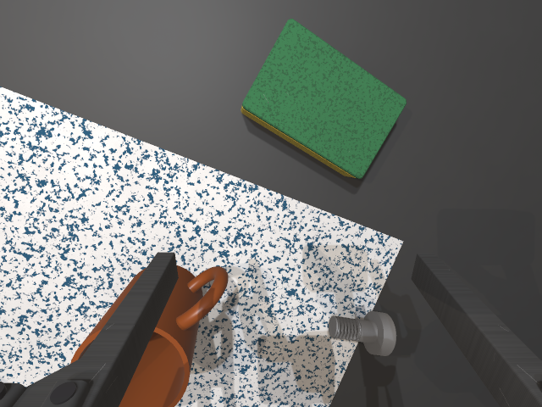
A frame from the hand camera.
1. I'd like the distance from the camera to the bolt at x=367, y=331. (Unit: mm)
Its depth is about 269 millimeters.
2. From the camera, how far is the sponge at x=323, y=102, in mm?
226 millimeters.
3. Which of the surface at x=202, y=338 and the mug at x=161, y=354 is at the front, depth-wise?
Pretty sure it's the mug at x=161, y=354.
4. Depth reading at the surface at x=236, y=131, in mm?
Close to 252 millimeters.
